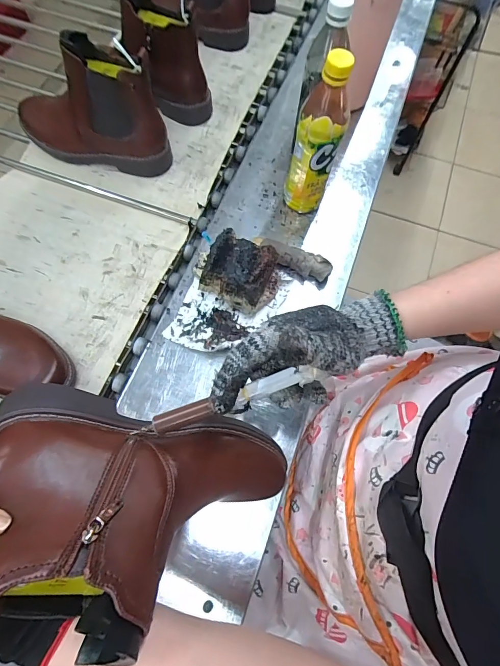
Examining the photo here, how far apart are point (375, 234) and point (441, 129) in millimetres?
760

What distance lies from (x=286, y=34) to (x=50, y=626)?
1.04m

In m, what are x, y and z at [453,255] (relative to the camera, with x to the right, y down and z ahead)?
(0.836, -0.319, 1.453)

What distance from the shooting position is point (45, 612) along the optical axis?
8.85 inches

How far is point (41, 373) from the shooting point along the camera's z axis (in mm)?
448

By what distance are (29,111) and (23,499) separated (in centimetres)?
66.4

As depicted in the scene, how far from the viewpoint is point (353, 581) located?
311 millimetres

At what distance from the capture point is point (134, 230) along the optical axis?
577mm

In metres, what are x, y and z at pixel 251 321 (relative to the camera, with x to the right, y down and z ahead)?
(0.002, -0.017, 0.493)

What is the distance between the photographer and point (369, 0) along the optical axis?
49.3cm

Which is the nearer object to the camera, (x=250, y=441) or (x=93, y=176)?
(x=250, y=441)

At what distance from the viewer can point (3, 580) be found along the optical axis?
0.20 metres

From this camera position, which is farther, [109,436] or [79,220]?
[79,220]

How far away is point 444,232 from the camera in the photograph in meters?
1.46

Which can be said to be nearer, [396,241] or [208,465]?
[208,465]

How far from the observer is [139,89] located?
49.7 centimetres

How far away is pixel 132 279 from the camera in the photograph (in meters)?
0.54

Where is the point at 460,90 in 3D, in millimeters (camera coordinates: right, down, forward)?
(1021, -1176, 1714)

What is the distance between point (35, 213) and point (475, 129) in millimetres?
1826

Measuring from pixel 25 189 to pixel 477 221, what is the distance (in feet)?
5.22

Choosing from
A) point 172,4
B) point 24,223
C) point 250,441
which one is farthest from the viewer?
point 172,4

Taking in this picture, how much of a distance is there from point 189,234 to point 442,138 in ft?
5.77

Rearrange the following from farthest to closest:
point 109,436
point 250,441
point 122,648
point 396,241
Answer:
point 396,241
point 250,441
point 109,436
point 122,648
